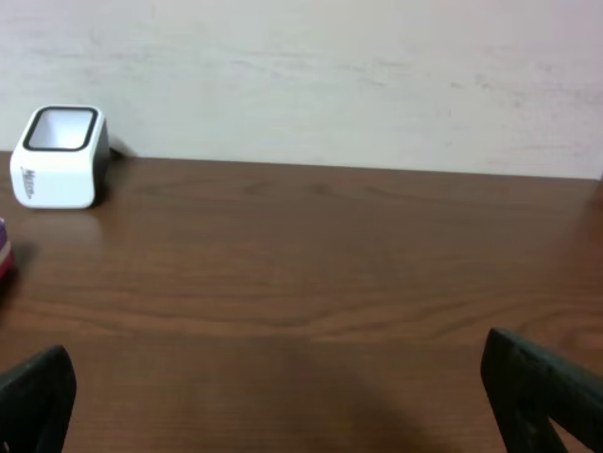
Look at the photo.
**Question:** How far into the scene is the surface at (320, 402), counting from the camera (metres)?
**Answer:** The camera is 0.28 m from the surface at (320, 402).

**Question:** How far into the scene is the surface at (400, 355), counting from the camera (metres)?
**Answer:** The camera is 0.32 m from the surface at (400, 355).

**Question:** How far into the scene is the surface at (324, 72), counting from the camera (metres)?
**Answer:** The camera is 0.55 m from the surface at (324, 72).

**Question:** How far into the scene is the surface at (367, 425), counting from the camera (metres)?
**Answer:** The camera is 0.27 m from the surface at (367, 425).

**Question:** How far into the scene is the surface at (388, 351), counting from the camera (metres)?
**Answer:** The camera is 0.32 m from the surface at (388, 351).

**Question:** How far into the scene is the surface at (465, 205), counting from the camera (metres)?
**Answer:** The camera is 0.56 m from the surface at (465, 205).

